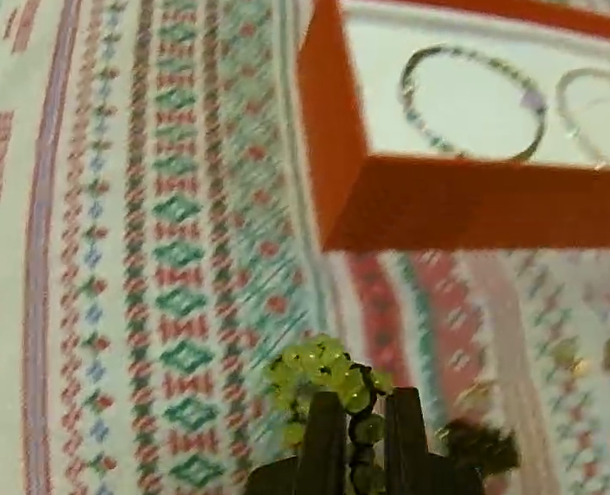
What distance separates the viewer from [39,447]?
0.169 metres

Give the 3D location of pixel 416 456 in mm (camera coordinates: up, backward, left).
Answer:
(-36, -98, -18)

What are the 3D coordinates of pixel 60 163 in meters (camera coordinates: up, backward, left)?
(0.031, -0.215, 0.092)

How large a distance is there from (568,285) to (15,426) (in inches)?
8.52

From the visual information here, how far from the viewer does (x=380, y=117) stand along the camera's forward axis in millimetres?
214

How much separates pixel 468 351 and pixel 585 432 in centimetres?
5.8

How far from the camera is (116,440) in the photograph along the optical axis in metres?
0.176

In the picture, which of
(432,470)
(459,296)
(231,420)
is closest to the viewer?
(432,470)

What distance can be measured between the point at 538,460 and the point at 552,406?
0.023 metres

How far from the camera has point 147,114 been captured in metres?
0.233

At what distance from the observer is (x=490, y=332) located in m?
0.222

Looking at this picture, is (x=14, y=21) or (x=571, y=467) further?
(x=14, y=21)

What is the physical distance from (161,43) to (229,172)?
2.81 inches

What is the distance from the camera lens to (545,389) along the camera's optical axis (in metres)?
0.214

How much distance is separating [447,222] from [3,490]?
0.175 meters

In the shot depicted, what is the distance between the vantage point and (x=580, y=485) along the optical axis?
7.80 inches

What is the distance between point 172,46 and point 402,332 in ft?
0.503

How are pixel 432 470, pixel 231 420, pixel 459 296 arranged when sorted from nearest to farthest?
pixel 432 470 < pixel 231 420 < pixel 459 296

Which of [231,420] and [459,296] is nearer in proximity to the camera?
[231,420]

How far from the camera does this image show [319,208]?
0.735 feet

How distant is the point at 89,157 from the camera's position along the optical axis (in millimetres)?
219

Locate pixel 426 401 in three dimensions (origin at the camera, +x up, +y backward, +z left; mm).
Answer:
(-53, -203, -41)

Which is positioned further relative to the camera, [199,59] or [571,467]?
[199,59]
